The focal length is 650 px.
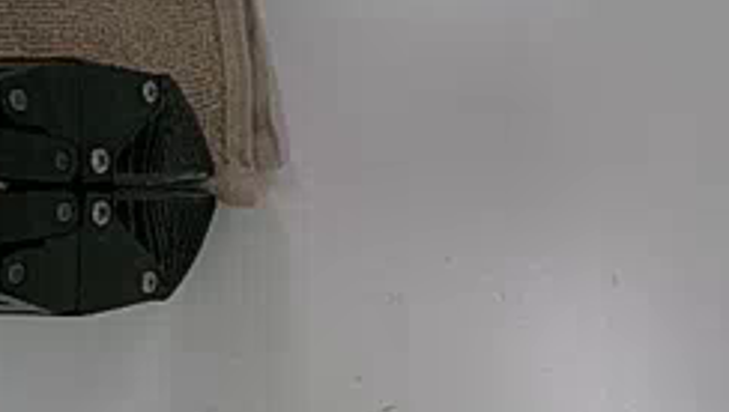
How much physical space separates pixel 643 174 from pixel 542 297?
0.260ft

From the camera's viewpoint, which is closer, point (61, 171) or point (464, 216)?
point (61, 171)

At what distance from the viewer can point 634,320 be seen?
0.262m

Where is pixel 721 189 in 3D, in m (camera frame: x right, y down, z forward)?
(0.170, -0.008, 0.292)

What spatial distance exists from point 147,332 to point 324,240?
0.062 meters

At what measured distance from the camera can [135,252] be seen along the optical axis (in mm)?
173

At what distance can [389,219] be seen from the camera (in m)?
0.237

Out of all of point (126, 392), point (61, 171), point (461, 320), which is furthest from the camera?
point (461, 320)

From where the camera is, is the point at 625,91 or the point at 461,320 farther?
the point at 625,91

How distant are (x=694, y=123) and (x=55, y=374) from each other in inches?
10.98

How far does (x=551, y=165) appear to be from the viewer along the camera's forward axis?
26.4cm

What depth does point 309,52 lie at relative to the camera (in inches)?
9.44

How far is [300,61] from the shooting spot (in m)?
0.238

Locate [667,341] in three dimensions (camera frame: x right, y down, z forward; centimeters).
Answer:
(12.9, 5.8, 26.6)

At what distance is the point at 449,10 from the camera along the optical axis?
26.3 centimetres

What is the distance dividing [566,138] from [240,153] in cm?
13.8

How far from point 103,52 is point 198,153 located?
4.5cm

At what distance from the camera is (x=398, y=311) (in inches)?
9.12

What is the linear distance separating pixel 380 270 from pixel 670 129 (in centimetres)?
15.9

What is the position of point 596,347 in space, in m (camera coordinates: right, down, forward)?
(0.093, 0.057, 0.254)

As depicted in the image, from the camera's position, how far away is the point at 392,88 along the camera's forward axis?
0.248 m

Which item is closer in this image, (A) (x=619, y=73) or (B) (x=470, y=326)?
(B) (x=470, y=326)

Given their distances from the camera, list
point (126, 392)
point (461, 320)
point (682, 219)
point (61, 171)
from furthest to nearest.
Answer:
point (682, 219)
point (461, 320)
point (126, 392)
point (61, 171)
